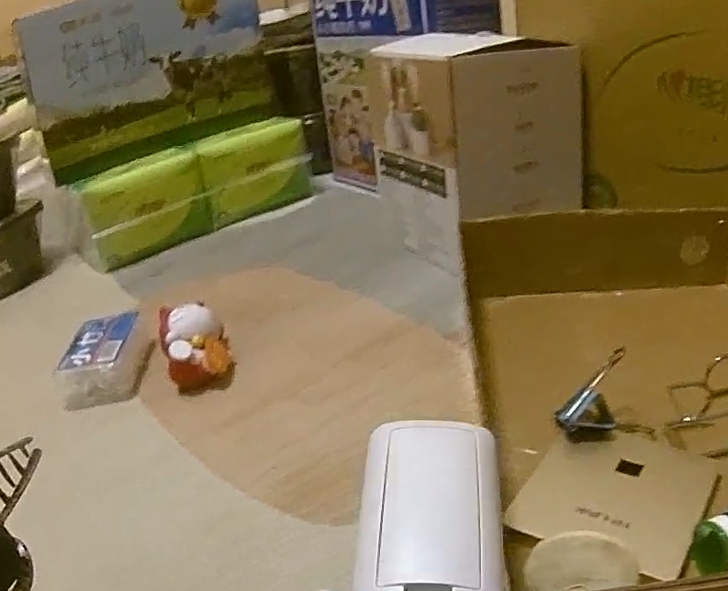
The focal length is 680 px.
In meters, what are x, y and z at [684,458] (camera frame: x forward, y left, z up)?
(0.311, -0.160, -0.077)

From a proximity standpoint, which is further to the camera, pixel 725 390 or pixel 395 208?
pixel 395 208

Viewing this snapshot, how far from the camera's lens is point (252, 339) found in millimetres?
507

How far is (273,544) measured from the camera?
313mm

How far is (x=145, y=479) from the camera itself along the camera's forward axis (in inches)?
14.67

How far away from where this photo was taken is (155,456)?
39.1cm

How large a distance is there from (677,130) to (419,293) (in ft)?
0.784

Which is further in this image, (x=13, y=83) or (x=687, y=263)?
(x=13, y=83)

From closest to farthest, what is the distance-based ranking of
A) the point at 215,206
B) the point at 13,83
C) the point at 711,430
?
the point at 711,430 < the point at 215,206 < the point at 13,83

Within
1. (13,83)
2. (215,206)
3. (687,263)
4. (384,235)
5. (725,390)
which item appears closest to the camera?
(725,390)

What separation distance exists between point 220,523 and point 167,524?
0.031 m

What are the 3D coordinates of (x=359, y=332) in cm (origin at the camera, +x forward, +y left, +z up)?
(49.0, 0.3, -2.6)

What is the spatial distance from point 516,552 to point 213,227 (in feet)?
1.816

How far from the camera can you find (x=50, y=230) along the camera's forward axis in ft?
2.711

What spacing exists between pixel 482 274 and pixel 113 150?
1.475ft

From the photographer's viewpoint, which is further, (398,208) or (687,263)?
(398,208)

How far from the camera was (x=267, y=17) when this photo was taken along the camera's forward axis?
164.1 cm

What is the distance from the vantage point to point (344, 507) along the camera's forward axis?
0.329m

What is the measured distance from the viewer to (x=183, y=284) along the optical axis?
625mm

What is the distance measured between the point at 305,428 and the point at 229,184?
0.415 meters

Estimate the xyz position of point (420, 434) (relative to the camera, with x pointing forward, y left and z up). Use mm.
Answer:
(167, -14, -34)

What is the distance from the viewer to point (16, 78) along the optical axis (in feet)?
4.089

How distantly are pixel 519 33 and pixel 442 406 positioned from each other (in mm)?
375
